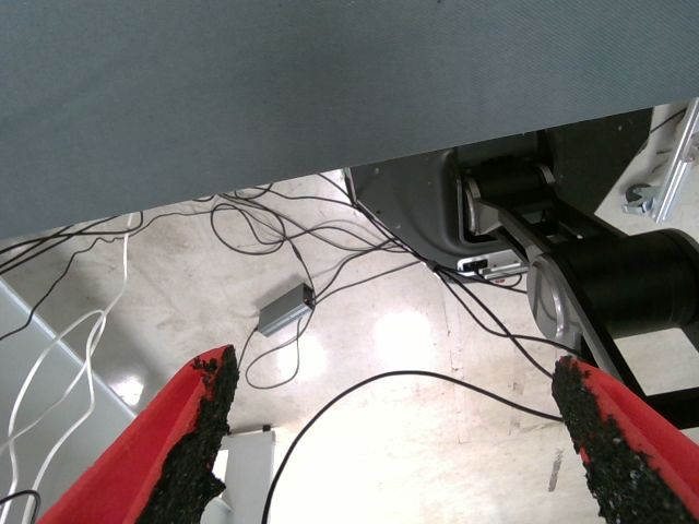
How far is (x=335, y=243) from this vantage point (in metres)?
1.449

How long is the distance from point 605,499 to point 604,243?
54.5 cm

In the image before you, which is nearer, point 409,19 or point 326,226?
point 409,19

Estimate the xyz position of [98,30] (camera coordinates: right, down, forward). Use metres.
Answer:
(-0.104, -0.096, 0.170)

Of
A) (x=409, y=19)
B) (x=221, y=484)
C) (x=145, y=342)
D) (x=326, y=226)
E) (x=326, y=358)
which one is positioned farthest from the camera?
(x=326, y=358)

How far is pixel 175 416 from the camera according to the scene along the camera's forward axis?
0.234 feet

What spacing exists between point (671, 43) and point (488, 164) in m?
0.734

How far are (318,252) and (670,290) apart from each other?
109.7 cm

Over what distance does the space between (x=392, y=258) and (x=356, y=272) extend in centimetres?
14.0

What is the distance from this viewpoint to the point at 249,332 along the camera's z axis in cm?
169.9

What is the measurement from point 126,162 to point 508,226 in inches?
26.48

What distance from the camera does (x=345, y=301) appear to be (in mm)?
1640

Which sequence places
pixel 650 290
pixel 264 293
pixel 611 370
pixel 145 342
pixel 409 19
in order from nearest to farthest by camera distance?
pixel 409 19
pixel 611 370
pixel 650 290
pixel 264 293
pixel 145 342

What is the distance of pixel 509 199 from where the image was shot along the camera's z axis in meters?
0.857

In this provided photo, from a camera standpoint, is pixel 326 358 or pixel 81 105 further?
pixel 326 358

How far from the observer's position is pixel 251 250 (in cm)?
143.0

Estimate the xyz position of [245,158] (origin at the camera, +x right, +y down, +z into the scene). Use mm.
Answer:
(-55, -54, 212)

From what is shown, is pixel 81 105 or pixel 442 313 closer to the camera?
pixel 81 105

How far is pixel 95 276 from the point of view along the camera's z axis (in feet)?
4.644

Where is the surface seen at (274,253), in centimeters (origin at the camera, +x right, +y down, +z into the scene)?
(-27.7, -4.7, 144.8)

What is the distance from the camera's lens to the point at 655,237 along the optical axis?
0.528m

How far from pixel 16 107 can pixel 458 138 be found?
0.203 meters

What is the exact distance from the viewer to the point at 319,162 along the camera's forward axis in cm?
21.7
